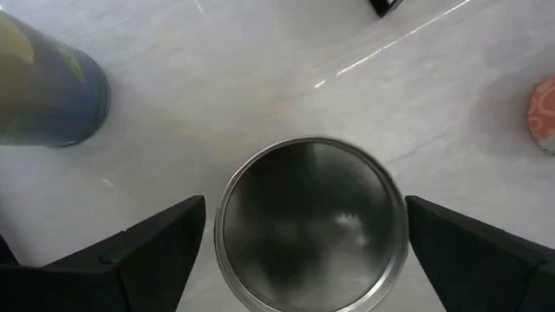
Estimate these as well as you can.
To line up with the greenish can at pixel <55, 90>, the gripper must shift left.
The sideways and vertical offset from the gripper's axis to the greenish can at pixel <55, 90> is 122 mm to the left and 40 mm up.
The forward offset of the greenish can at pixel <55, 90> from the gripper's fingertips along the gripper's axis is 44 mm.
